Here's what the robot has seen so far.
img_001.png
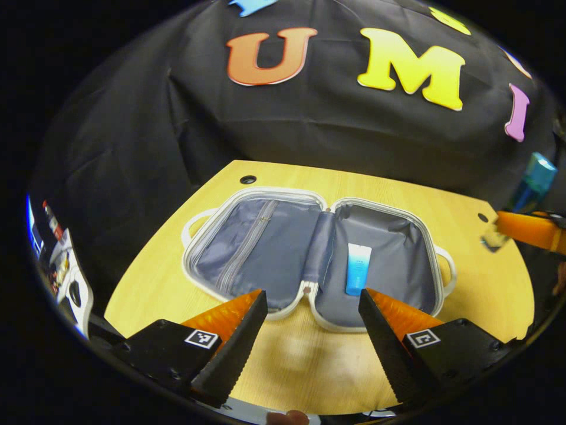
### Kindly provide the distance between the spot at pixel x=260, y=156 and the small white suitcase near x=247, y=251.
45.5 cm

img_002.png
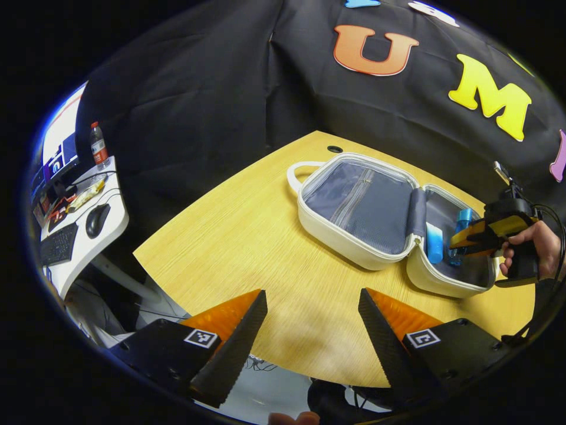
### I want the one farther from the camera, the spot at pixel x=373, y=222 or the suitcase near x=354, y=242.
the spot at pixel x=373, y=222

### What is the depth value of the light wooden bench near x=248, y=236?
29.5 cm

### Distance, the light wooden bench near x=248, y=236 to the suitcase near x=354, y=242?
16.2 cm

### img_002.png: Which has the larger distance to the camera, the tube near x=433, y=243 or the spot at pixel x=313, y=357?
the tube near x=433, y=243

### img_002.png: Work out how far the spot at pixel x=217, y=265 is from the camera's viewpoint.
25.5 cm

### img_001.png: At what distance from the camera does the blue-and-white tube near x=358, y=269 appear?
27.9 cm

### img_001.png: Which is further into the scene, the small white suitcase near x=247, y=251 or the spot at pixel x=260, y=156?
the spot at pixel x=260, y=156

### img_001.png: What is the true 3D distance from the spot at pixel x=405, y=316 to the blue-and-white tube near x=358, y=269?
20.9 cm

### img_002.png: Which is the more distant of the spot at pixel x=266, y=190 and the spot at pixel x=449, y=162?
the spot at pixel x=449, y=162

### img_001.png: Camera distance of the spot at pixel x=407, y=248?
31.4 cm

